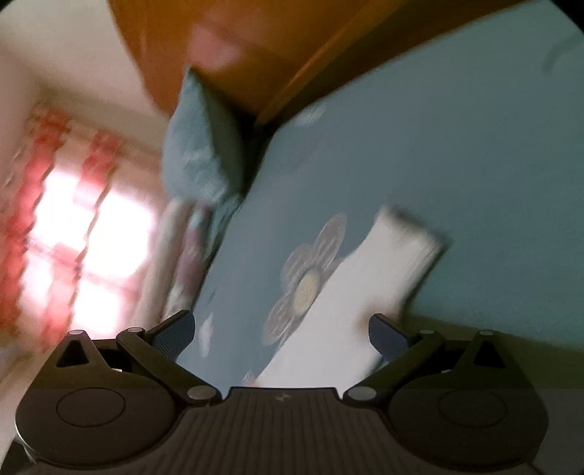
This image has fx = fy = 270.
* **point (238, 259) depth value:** 53.0 centimetres
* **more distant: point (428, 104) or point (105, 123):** point (105, 123)
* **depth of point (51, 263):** 180.5 centimetres
